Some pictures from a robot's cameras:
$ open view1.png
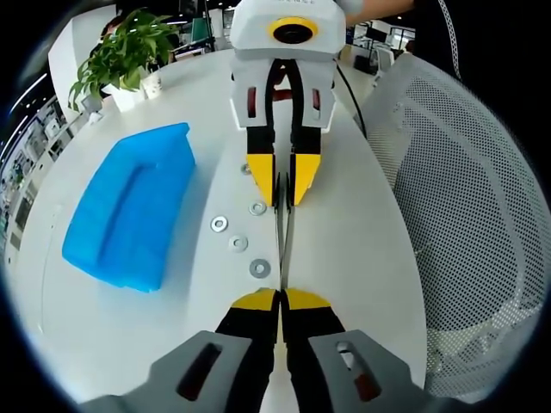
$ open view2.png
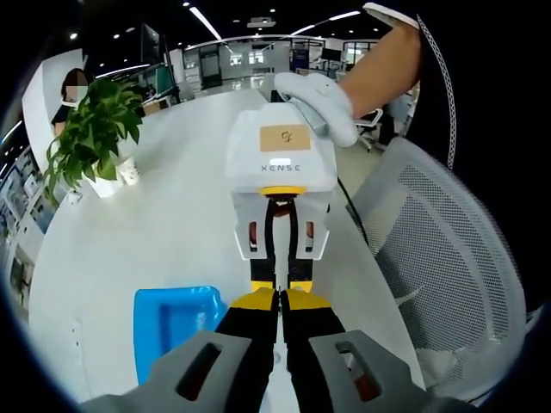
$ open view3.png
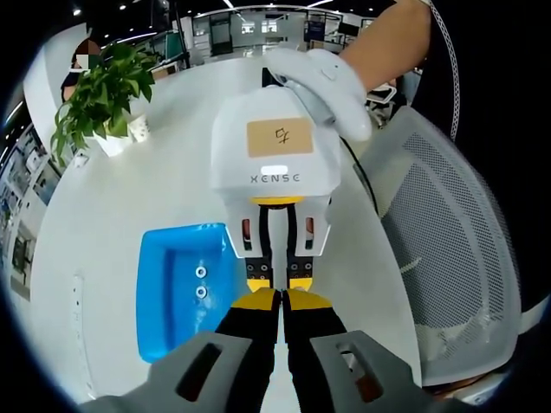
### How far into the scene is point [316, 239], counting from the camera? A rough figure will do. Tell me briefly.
Approximately 15 cm.

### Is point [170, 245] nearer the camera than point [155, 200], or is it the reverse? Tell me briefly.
Point [170, 245], I think.

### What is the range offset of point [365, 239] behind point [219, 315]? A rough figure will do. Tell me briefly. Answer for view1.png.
It's 4 cm farther away.

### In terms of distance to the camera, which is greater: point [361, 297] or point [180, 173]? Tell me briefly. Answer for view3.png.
Looks like point [180, 173].

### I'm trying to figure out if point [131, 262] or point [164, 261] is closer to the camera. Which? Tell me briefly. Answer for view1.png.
It's point [131, 262].

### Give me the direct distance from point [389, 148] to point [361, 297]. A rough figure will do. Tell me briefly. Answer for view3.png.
That's roughly 25 cm.

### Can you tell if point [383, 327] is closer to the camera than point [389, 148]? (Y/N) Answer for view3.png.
Y

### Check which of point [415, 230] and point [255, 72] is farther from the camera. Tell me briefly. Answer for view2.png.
Point [255, 72] is more distant.

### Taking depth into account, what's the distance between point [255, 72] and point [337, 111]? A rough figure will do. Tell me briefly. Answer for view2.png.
Roughly 584 cm.

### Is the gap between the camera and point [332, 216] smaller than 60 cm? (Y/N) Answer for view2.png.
Y

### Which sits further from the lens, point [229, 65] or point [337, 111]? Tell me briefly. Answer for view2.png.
Point [229, 65] is further away.

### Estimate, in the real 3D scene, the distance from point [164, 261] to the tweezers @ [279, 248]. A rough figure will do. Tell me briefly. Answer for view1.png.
Around 10 cm.

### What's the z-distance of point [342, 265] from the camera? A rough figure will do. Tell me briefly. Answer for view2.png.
It's roughly 25 cm from the lens.

